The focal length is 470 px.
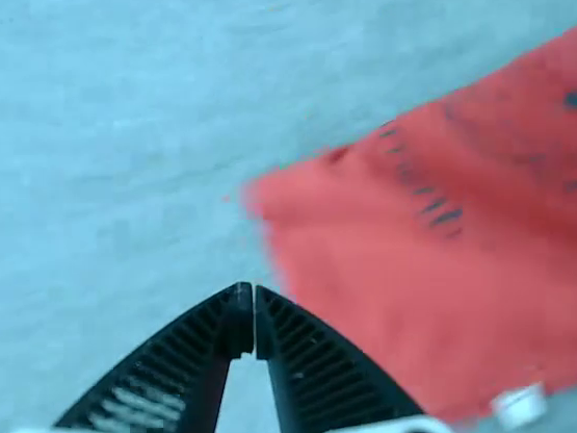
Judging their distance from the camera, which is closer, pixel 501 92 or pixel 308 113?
pixel 501 92

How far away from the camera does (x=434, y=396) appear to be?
225 millimetres

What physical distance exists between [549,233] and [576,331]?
1.70 inches

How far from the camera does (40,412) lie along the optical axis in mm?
299

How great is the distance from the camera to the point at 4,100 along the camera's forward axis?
337 mm

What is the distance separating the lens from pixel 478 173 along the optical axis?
0.23 metres

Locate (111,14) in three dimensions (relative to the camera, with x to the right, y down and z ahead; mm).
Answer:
(-118, -135, 313)

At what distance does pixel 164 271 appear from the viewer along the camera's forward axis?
0.28 metres

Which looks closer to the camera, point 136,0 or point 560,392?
point 560,392

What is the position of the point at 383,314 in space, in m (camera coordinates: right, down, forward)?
(0.047, 0.049, 0.236)

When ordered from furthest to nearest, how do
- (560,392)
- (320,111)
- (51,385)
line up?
1. (51,385)
2. (320,111)
3. (560,392)

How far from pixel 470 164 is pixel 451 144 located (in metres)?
0.01

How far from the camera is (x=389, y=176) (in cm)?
24.2

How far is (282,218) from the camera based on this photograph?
0.26 m

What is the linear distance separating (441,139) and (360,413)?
0.18m

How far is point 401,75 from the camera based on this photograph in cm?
24.6

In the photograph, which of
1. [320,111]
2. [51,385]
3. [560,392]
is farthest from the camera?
[51,385]

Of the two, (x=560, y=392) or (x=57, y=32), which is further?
(x=57, y=32)

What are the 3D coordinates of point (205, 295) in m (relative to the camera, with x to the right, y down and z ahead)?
(-0.048, 0.045, 0.270)

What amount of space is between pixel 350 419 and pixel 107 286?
0.799ft

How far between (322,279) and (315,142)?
7.4 cm

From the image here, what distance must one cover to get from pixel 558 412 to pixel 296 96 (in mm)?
196

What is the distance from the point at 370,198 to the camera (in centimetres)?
24.4
